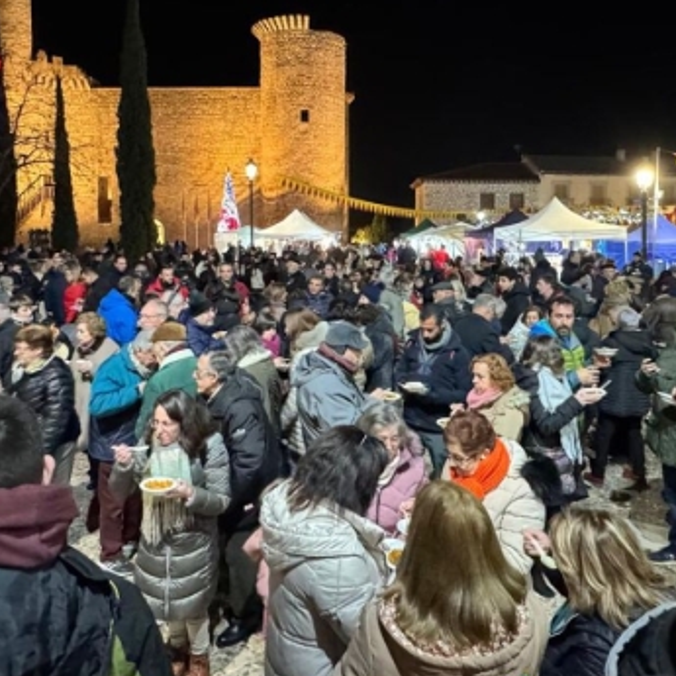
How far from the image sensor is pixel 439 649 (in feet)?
5.38

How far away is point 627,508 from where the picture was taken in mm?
5641

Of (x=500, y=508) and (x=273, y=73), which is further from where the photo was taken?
(x=273, y=73)

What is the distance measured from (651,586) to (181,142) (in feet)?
111

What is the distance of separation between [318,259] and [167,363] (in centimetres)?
1110

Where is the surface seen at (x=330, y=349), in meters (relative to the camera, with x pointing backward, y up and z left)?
(-4.01, -0.05, 0.04)

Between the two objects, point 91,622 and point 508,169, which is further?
point 508,169

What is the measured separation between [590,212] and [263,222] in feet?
45.3

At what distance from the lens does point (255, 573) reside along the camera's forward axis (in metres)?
3.92

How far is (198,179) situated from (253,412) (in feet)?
103

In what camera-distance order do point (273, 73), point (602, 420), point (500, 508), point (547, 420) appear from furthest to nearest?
point (273, 73), point (602, 420), point (547, 420), point (500, 508)

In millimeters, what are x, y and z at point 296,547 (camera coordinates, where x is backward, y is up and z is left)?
(-2183, -581, 115)

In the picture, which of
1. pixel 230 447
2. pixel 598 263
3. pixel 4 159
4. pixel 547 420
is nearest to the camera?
pixel 230 447

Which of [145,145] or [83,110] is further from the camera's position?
[83,110]

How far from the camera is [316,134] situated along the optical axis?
31.3 m

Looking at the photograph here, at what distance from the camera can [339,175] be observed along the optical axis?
106 feet

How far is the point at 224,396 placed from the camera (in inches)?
145

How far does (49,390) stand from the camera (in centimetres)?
434

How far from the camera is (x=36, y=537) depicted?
1389mm

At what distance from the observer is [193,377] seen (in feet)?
13.3

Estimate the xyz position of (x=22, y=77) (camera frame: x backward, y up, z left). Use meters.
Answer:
(-28.97, 10.54, 12.77)

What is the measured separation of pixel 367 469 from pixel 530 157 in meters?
44.3

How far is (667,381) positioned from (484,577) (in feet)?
10.2
